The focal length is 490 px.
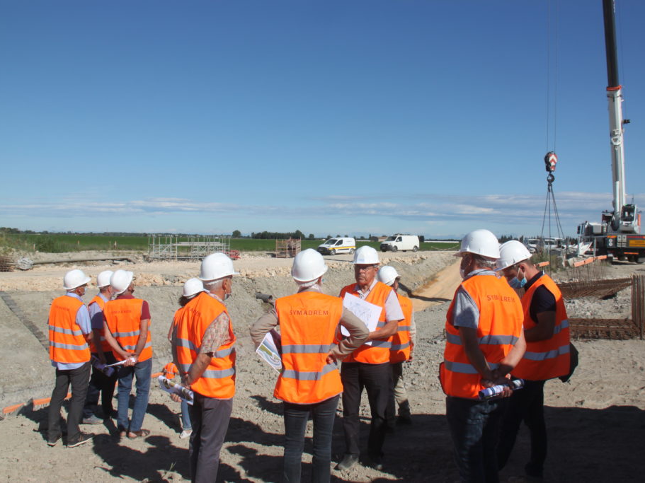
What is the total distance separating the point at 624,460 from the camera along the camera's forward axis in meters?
4.42

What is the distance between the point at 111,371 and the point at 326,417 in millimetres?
3530

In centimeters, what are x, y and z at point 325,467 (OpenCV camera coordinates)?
(2, 166, 359)

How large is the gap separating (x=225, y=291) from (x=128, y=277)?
2422 millimetres

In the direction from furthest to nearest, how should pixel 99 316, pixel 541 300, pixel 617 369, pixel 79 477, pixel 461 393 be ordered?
pixel 617 369, pixel 99 316, pixel 79 477, pixel 541 300, pixel 461 393

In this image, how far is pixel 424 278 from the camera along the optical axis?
32.5 metres

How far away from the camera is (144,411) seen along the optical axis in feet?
19.1

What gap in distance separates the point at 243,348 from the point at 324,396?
9.00m

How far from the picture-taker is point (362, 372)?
4534 millimetres

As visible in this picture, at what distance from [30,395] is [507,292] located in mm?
9400

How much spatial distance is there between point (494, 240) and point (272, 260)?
1188 inches

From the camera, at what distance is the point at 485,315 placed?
304 centimetres

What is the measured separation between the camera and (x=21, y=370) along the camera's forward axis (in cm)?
1040

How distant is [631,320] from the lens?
979 cm

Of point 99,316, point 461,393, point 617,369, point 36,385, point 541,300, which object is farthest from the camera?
point 36,385

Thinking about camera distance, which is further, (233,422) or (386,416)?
(233,422)

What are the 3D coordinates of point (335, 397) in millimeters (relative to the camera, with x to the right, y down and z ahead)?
(95, 1143, 3586)

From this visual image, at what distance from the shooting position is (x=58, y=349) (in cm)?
543

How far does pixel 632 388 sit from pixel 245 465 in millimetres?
5208

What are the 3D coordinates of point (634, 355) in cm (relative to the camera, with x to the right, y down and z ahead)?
(522, 191, 804)

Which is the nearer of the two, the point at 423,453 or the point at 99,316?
the point at 423,453

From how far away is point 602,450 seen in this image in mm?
4677

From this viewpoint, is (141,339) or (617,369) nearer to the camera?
(141,339)
